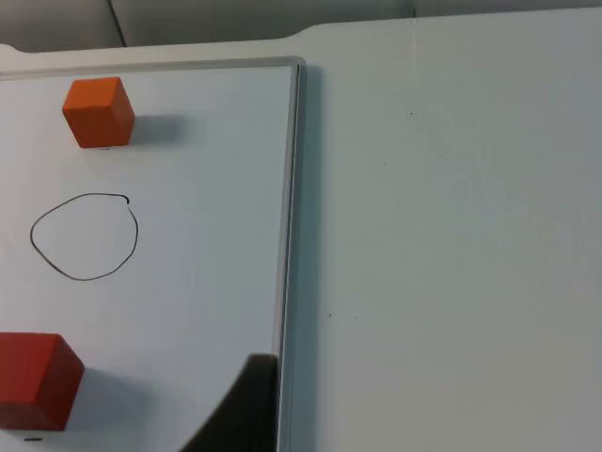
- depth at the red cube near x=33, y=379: 36.2 cm
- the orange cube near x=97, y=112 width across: 6.9 cm
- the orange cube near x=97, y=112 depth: 55.6 cm
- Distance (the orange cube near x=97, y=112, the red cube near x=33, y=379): 28.8 cm
